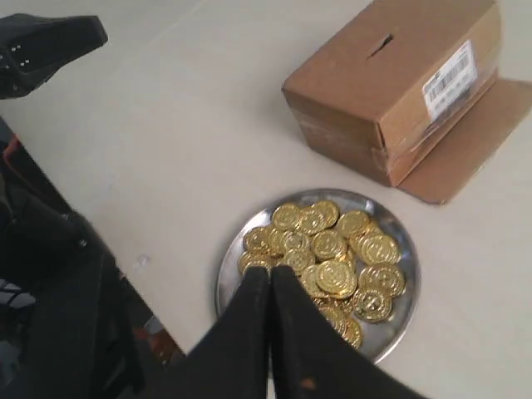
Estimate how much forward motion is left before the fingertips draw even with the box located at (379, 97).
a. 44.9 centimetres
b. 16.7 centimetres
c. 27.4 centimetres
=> c
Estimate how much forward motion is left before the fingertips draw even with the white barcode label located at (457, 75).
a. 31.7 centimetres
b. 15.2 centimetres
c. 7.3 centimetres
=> a
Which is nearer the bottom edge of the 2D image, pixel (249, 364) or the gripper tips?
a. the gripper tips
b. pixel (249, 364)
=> b
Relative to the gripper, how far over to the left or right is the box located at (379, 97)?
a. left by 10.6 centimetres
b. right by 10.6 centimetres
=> b
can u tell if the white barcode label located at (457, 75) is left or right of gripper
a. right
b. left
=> a
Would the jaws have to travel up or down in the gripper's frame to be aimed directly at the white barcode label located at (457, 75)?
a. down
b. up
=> b
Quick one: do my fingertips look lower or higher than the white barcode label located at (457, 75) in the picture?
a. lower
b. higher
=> a
